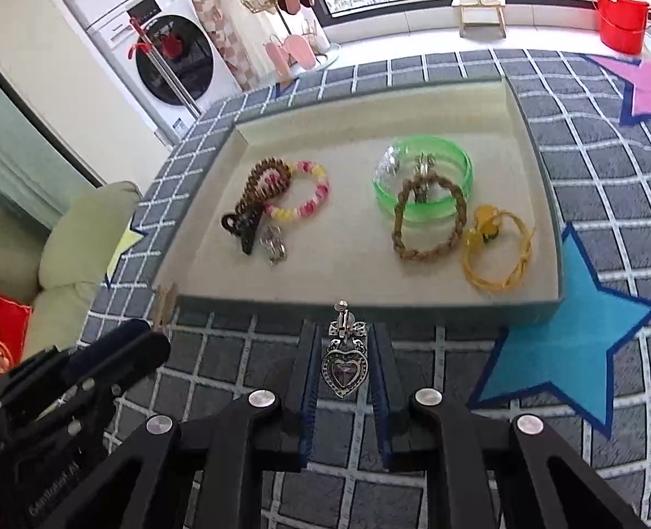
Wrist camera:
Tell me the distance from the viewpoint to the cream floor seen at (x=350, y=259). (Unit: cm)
Approx. 23.3 cm

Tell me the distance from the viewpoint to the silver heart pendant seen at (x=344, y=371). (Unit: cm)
Approx. 12.7 cm

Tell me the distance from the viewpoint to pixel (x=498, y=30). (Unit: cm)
Approx. 126.6 cm

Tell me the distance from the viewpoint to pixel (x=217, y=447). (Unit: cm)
Approx. 6.4 cm

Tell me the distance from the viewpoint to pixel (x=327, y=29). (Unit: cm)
Approx. 169.1 cm

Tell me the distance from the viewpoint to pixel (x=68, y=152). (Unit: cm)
Approx. 73.5 cm

